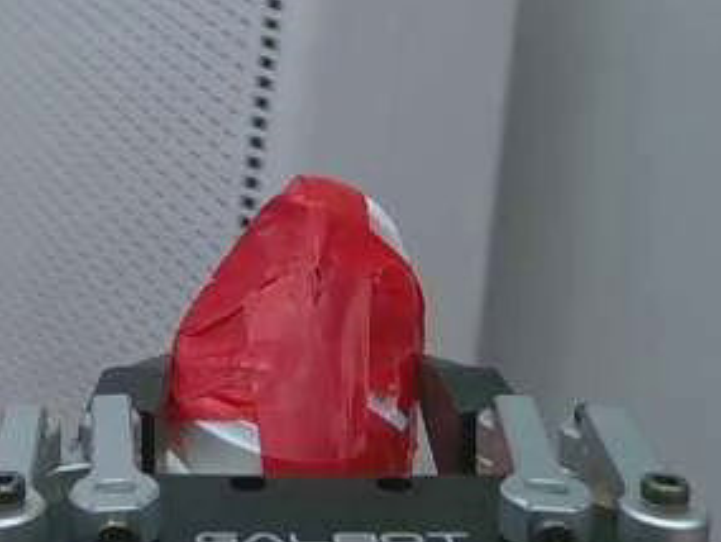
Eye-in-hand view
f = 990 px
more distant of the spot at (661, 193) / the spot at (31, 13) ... The spot at (661, 193)
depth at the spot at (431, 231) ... 813 millimeters
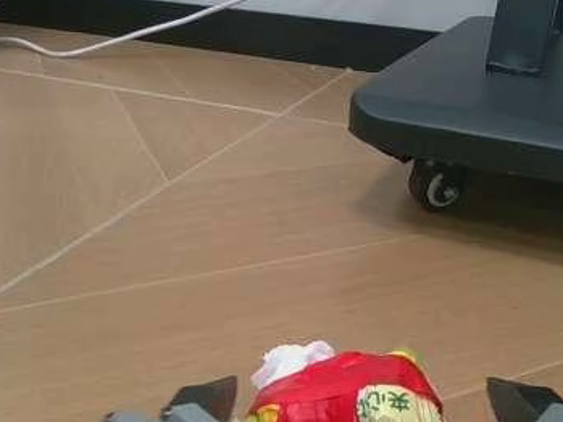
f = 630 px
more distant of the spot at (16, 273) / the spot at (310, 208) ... The spot at (310, 208)
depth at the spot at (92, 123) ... 610 millimeters
